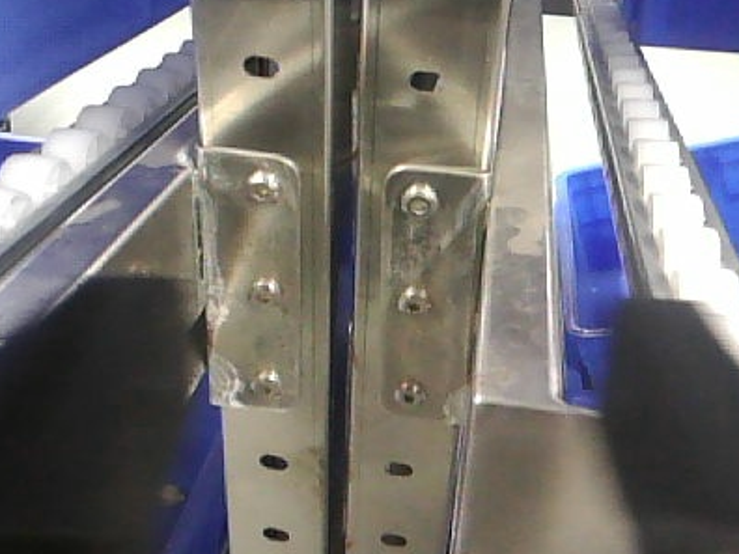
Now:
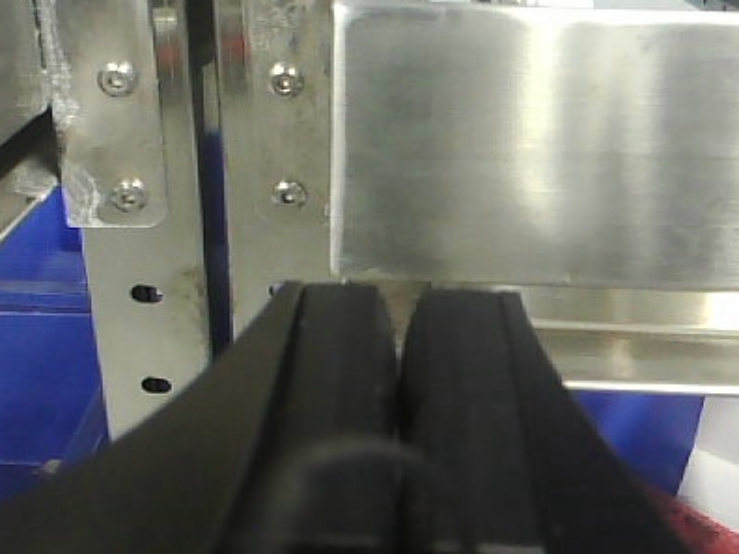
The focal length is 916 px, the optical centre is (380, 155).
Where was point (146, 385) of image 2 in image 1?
[267, 533]
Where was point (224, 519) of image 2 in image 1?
on the gripper
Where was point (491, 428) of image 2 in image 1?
on the gripper
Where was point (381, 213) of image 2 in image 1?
out of view
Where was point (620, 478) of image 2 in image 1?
on the gripper
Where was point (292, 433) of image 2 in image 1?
on the gripper
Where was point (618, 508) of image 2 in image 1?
on the gripper
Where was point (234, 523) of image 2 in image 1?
on the gripper
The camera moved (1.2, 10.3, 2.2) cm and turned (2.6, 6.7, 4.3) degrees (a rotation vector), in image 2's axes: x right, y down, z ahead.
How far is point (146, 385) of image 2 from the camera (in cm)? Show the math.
In image 1: (267, 533)
Lens distortion: small
With the camera's turn undone = (267, 533) rotated by (-2.6, -6.7, -4.3) degrees = (185, 603)
Disparity in y = 603 - 385 = 218 px
Pixels from centre = 603 - 155 = 448 px
Depth = (focal length × move down - pixels from centre × move ahead) / disparity = (916 × 10.3 - 448 × 2.2) / 218 = (9434.8 - 985.6) / 218 = 8449.2 / 218 = 38.8 cm
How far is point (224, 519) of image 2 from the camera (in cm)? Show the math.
In image 1: it moves with the camera, so can't triangulate
Estimated depth ≈ 6.3 cm
